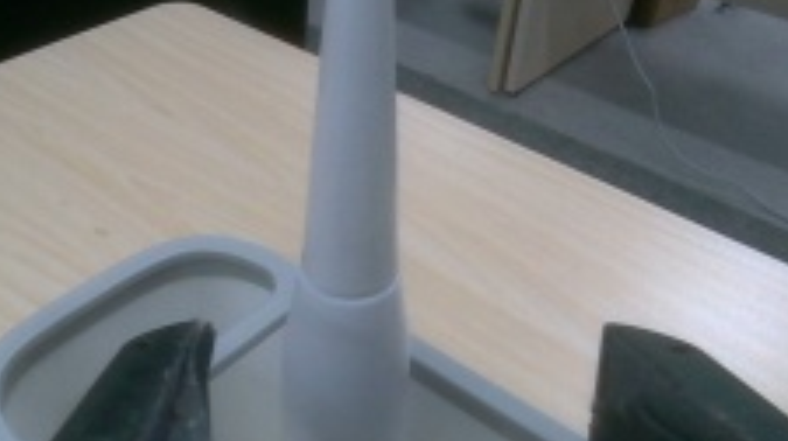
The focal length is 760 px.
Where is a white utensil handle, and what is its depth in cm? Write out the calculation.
Position in the image: (344, 414)
Edges: (295, 295), (401, 295)
Span in the image = 401 - 295 = 106 px
Real span ≈ 1.7 cm
Distance from the camera = focal length × real span / span in the image = 760 × 1.7 / 106 = 12.2 cm
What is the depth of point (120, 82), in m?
0.47
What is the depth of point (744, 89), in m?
2.00
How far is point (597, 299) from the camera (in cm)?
34.5
